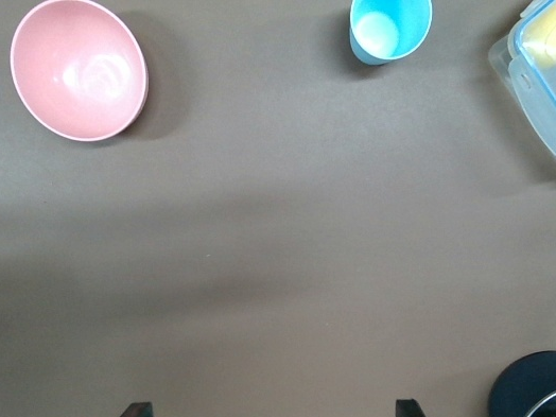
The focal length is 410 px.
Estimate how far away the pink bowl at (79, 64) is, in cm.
41.6
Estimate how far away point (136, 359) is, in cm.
55.1
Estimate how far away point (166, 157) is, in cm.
48.6
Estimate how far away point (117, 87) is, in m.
0.45
